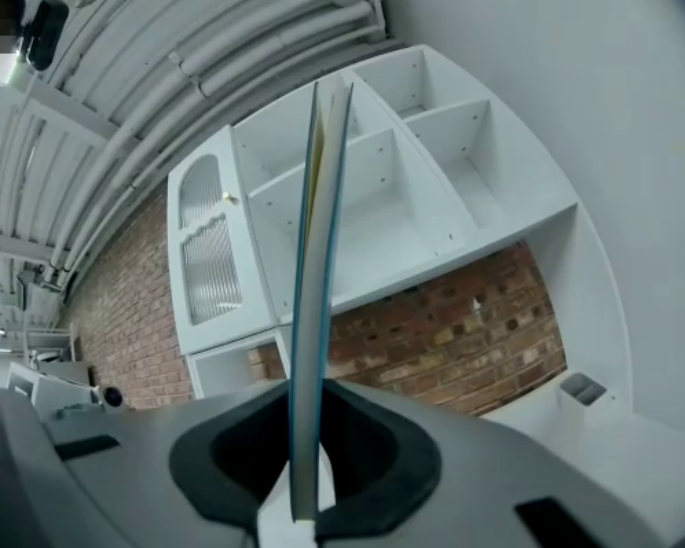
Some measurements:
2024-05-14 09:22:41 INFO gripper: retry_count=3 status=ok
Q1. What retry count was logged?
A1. The logged retry count was 3.

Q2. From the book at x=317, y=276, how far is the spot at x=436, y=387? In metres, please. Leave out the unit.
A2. 0.68

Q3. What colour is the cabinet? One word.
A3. White

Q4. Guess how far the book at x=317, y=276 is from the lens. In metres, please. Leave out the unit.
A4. 0.08

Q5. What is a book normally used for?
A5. A book is normally used for reading.

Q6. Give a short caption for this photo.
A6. Gripper holding a book near white shelves

